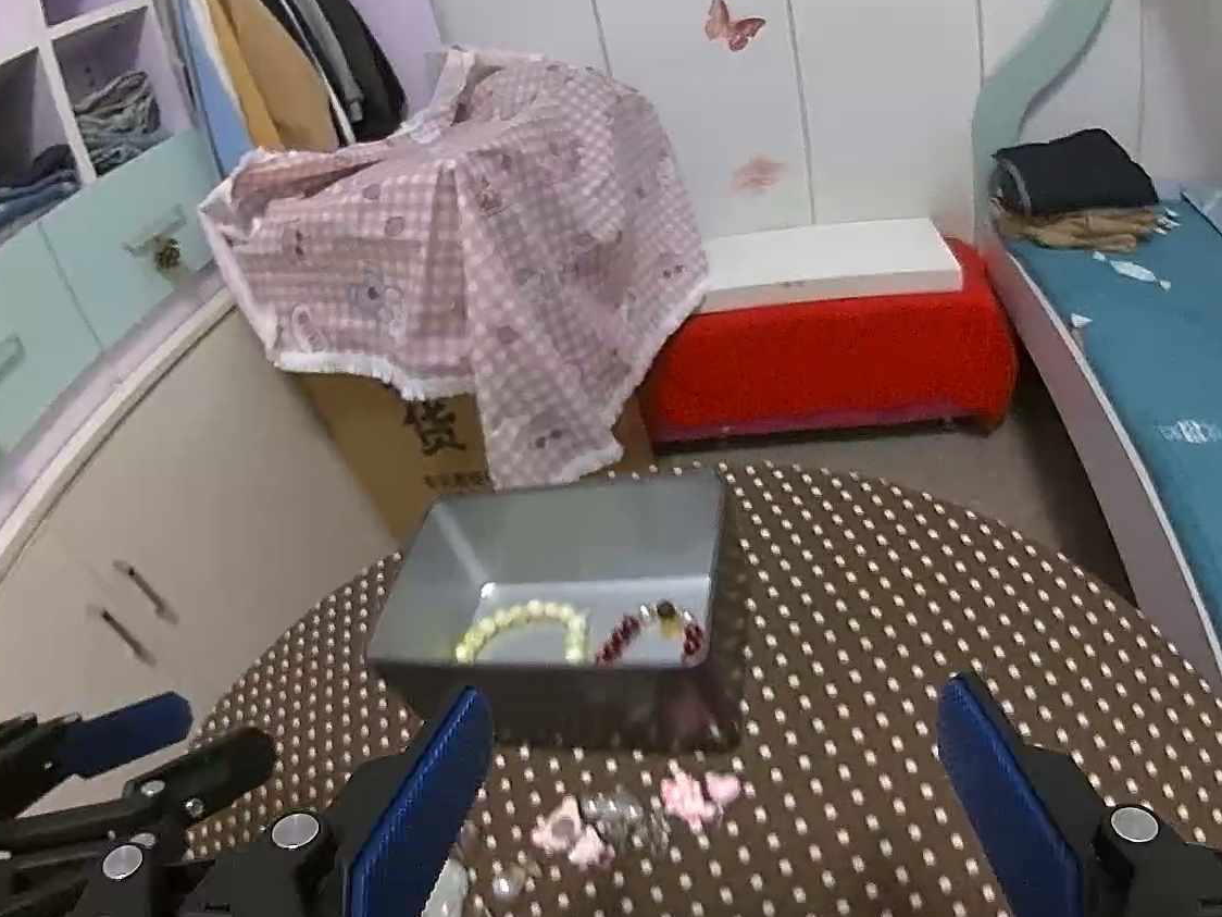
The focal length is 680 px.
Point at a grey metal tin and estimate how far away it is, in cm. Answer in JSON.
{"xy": [545, 706], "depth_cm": 24.8}
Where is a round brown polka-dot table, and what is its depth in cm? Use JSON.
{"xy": [883, 623], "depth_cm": 29.4}
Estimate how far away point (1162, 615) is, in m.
0.675
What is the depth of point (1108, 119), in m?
1.135
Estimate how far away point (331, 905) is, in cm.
6.0
